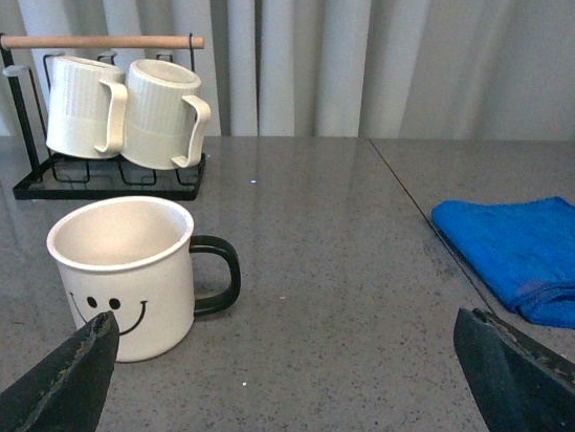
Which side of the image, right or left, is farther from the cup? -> right
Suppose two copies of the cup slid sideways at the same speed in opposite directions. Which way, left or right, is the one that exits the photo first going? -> left
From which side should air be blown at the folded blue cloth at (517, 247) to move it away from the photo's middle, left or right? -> left
